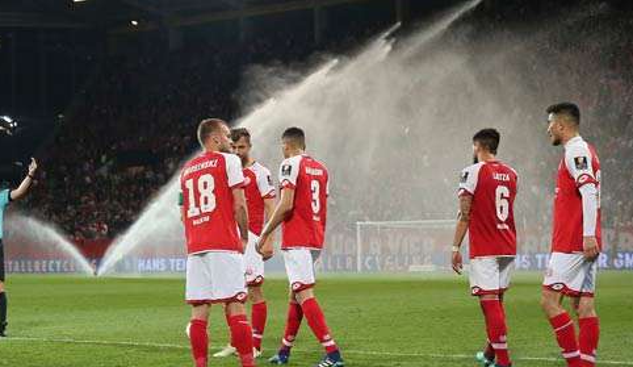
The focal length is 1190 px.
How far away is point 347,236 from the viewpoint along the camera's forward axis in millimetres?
40218

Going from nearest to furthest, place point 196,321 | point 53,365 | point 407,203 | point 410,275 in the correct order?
point 196,321, point 53,365, point 410,275, point 407,203

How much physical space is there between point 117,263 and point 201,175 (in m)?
37.2

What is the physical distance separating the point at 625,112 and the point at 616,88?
4.46 feet

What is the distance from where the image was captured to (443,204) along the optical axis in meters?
40.3

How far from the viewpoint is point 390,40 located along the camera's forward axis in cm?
5091

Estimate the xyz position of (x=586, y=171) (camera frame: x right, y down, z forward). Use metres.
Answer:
(2.14, -0.09, 9.44)

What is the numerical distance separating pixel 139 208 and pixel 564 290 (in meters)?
41.9

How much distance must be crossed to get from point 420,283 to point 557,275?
19.4 meters

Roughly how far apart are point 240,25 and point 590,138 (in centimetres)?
2316

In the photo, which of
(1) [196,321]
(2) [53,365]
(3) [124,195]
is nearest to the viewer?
(1) [196,321]

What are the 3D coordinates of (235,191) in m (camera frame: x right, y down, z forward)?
(-0.65, 0.06, 9.52)

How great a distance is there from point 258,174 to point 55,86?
52131 millimetres

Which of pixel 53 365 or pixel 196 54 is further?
pixel 196 54

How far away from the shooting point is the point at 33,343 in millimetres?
13853

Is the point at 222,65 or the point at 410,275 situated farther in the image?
the point at 222,65

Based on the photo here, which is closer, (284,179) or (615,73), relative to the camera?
(284,179)

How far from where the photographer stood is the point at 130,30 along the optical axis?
205 ft

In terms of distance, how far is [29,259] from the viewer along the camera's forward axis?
48.8 metres

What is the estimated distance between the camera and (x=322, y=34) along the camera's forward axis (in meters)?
54.8

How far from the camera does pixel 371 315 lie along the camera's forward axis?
18.0m

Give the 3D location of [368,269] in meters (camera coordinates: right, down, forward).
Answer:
(1.71, 2.82, 39.23)

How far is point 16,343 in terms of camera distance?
13.9 meters
